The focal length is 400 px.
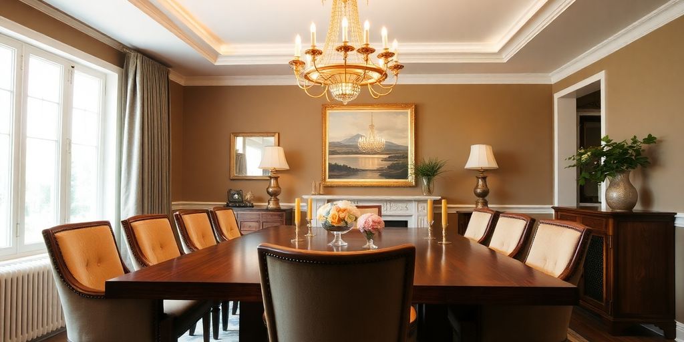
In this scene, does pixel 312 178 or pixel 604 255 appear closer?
pixel 604 255

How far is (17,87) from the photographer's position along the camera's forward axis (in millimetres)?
2982

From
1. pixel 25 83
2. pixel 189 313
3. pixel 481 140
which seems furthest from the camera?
pixel 481 140

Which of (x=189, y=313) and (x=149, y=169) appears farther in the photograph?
(x=149, y=169)

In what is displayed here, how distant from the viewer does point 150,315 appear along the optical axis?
5.57 ft

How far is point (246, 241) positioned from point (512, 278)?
1613 mm

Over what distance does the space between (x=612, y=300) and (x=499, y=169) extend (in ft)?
7.10

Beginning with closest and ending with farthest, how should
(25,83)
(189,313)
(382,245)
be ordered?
(189,313)
(382,245)
(25,83)

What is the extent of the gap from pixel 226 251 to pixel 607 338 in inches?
115

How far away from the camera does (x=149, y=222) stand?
7.91 feet

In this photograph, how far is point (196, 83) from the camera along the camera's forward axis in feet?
17.5

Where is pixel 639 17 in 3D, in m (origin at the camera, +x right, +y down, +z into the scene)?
(2.48, -1.28, 3.35)

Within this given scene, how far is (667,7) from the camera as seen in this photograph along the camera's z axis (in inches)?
122

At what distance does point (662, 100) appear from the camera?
10.6 feet

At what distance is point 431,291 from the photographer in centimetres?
144

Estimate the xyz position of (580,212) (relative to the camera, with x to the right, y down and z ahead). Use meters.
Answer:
(2.15, 0.37, 3.62)

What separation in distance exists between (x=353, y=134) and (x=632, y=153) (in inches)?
115

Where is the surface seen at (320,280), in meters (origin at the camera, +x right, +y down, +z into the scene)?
(-0.06, 0.30, 1.10)

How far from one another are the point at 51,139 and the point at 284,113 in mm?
2574

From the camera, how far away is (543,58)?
4461 millimetres

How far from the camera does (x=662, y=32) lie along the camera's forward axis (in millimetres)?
3229

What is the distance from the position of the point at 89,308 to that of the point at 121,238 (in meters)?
2.52

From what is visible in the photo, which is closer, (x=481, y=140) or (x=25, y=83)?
(x=25, y=83)
